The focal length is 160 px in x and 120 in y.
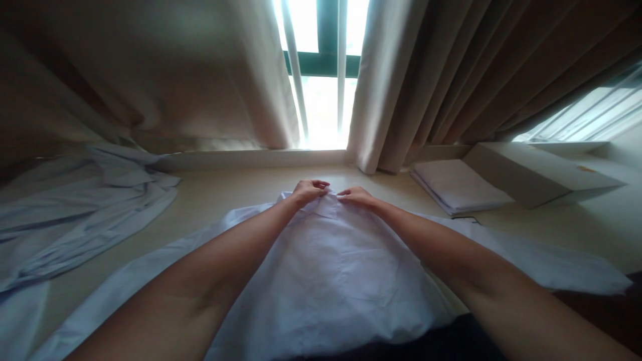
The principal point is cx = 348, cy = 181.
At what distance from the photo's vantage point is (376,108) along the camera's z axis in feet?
1.394

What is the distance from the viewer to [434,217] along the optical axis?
461 mm

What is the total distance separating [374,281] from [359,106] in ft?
1.880

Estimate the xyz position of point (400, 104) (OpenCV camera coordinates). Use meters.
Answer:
(0.133, -0.260, 0.405)

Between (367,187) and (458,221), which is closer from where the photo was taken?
(458,221)

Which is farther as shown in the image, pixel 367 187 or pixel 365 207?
pixel 367 187

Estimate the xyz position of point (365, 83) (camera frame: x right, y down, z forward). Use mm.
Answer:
(46, -343, 415)

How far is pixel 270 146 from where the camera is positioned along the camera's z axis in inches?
22.21

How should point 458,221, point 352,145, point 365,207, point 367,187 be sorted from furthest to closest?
point 367,187, point 352,145, point 458,221, point 365,207

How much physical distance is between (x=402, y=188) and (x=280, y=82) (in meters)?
0.578

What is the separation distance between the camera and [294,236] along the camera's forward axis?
1.267 ft

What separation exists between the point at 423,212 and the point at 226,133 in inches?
29.61

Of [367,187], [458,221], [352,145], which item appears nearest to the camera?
[458,221]

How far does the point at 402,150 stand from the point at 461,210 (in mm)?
299

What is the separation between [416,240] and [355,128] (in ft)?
1.485

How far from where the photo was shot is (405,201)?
0.546 metres

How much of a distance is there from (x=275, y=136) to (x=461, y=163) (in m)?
0.672

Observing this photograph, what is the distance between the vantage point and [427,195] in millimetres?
539

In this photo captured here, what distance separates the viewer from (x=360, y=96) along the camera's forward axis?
1.456 feet

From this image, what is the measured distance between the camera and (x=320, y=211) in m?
0.439

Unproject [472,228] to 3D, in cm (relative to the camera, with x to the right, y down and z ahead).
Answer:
(33.5, 16.9, 42.7)

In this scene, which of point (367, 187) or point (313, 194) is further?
point (367, 187)

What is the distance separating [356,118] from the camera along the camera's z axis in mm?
492
